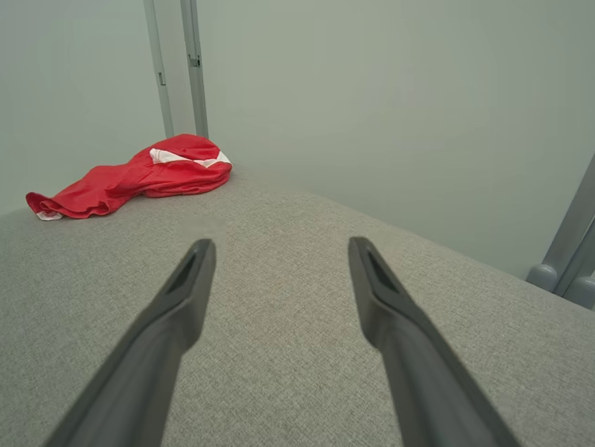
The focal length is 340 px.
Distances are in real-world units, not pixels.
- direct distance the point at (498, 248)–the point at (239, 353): 52 cm
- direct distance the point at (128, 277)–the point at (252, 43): 62 cm
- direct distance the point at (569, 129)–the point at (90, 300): 61 cm
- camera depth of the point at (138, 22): 72 cm
